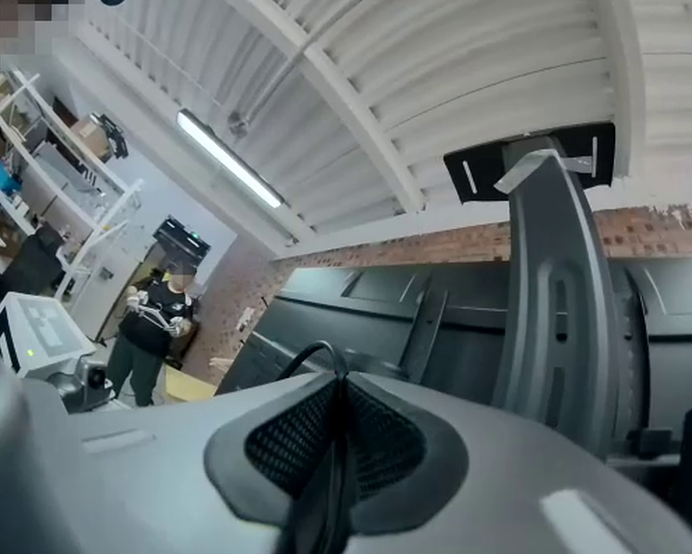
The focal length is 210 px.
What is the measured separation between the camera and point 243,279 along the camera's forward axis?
317.2 centimetres

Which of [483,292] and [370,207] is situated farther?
[370,207]

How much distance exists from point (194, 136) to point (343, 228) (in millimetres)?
1621

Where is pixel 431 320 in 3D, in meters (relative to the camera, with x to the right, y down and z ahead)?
(0.110, 0.056, 0.257)

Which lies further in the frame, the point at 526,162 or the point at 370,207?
the point at 370,207

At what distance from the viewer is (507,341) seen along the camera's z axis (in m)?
0.117

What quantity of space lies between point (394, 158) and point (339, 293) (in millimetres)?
1218

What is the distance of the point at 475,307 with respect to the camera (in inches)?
9.21

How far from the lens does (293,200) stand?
2182 mm

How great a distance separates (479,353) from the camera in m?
0.199

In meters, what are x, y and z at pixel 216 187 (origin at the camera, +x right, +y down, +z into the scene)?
(-1.514, -1.044, 2.145)

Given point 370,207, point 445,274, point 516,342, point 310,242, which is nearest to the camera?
point 516,342

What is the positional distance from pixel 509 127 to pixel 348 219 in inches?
61.21

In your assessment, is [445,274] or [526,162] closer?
[526,162]

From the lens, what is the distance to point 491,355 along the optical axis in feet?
0.622

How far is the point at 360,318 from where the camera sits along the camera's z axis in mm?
340

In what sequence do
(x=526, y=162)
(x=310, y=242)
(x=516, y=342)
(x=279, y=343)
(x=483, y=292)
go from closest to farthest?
(x=516, y=342) → (x=526, y=162) → (x=483, y=292) → (x=279, y=343) → (x=310, y=242)

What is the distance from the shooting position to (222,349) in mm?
2231

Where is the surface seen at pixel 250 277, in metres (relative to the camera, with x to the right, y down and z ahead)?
(-1.440, 0.002, 3.027)

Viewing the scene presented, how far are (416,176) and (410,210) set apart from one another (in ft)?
0.820

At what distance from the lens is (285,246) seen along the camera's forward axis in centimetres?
273.2

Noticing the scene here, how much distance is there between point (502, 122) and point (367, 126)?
2.589ft

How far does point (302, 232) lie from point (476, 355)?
2.481m
